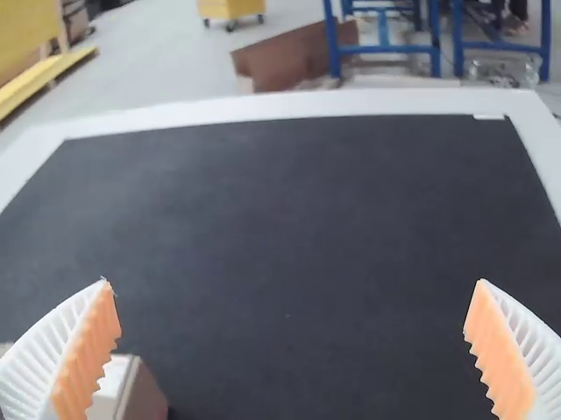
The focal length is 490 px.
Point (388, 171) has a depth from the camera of thirty inches.
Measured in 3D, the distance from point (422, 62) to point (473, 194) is one hundred fifteen inches.
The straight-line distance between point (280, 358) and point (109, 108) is one hundred thirty-four inches.
